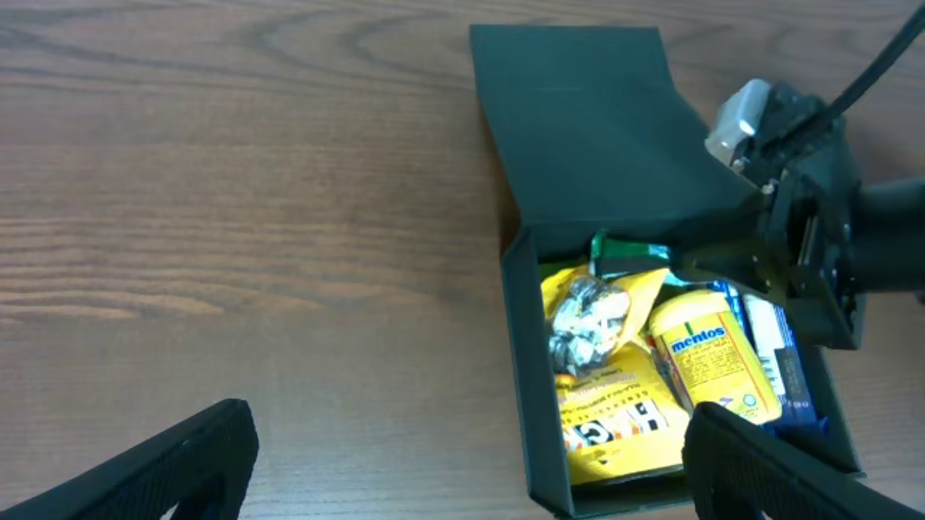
Is it a move to the right to line the TCP up with the yellow packet located at (625, 418)? Format: JSON
Answer: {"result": true}
how far left or right do the fingers have to go to be in line with the lid located at (599, 130)
In centimetres, please. Format: JSON Use signs: + is left.
Answer: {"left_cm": -10.9}
left or right to line up w/ the yellow plastic bottle? Format: JSON
Answer: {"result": "right"}
Advance the TCP 8 cm along its approach direction: would it remain short of the yellow packet located at (625, 418)? Format: JSON
Answer: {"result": true}
How far away along the pointing direction is the yellow plastic bottle from the gripper fingertips? In centimetres, please. Format: JSON
Answer: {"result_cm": 18.8}
